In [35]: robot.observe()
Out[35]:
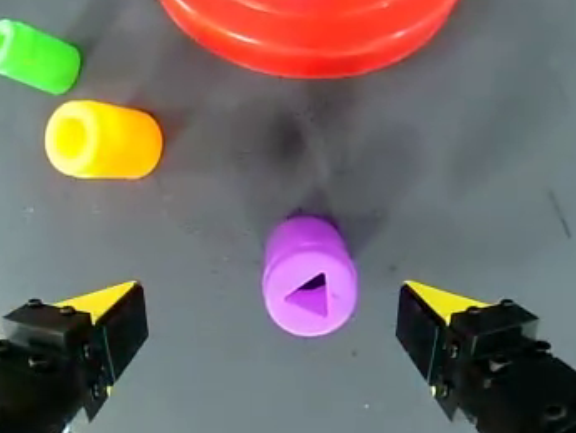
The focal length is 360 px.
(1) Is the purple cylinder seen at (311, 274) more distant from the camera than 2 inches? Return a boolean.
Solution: True
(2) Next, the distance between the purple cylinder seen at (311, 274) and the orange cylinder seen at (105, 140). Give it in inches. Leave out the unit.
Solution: 3
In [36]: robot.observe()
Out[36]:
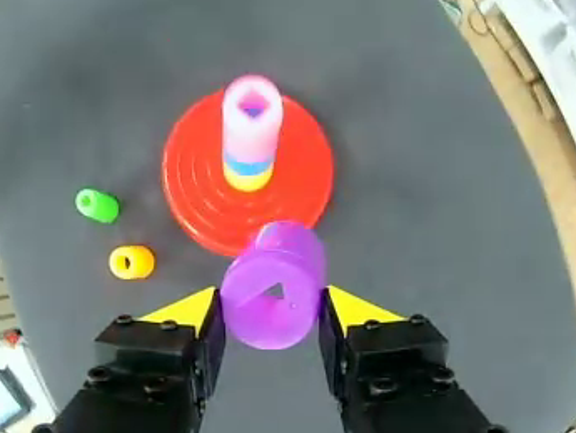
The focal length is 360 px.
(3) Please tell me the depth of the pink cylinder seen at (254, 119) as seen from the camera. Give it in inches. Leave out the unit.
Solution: 8
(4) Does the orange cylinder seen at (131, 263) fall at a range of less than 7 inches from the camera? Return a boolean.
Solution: False
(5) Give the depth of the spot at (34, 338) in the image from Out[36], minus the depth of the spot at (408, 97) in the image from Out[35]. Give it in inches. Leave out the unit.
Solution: 6
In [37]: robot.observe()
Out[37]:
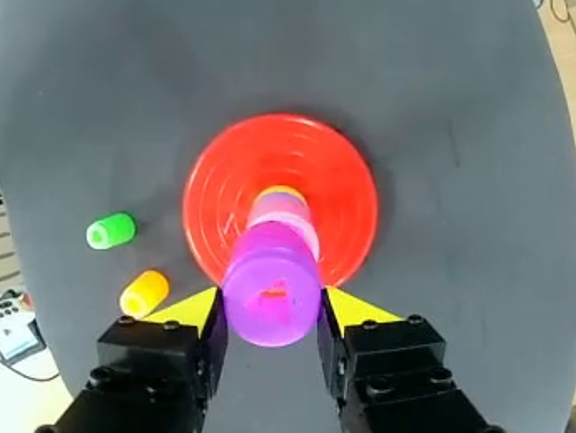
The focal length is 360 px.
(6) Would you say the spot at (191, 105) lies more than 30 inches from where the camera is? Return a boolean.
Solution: False
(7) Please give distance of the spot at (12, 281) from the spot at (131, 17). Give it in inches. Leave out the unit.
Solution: 20
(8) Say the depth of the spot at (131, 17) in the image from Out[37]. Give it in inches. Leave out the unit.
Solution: 12
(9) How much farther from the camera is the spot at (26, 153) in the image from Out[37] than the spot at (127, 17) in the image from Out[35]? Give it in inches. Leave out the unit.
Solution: 6
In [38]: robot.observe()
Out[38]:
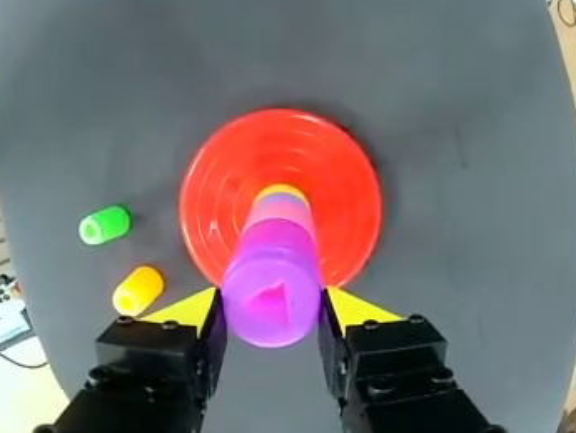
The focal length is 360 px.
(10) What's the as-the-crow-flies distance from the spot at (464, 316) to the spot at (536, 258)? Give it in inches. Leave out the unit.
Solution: 4
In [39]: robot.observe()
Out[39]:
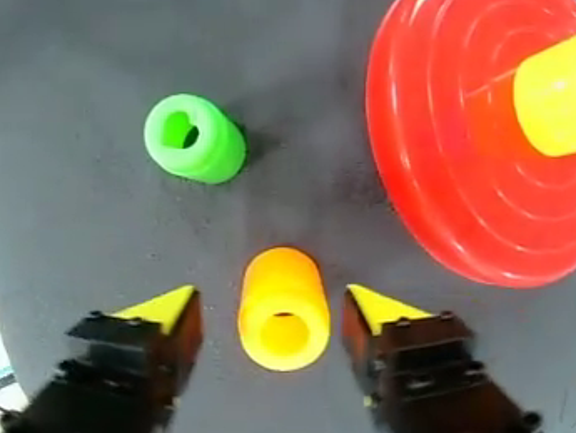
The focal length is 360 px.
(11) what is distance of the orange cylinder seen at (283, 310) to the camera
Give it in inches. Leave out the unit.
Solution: 4
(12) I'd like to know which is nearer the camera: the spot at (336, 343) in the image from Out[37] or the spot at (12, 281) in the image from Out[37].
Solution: spot at (336, 343) in the image from Out[37]
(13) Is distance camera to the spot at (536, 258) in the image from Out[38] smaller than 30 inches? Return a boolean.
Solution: True
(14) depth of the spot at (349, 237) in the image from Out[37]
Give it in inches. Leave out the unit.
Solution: 12
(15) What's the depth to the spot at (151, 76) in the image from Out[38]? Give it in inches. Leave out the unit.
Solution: 11
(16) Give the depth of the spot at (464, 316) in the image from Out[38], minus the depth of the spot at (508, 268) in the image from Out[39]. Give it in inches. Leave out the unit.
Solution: 8
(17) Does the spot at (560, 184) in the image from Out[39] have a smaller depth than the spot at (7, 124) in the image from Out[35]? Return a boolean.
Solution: True
